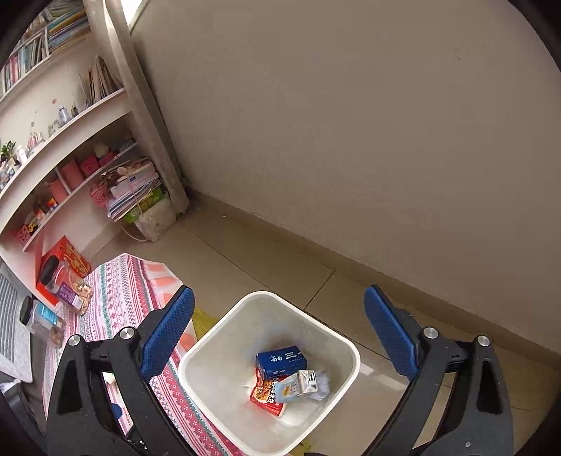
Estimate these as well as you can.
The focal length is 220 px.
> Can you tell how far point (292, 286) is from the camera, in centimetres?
66.4
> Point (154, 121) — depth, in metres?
0.786
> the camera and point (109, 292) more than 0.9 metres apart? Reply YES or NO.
NO
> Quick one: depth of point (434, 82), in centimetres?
19.2
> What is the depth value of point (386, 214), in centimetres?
41.3
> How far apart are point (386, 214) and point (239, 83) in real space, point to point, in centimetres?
46.2
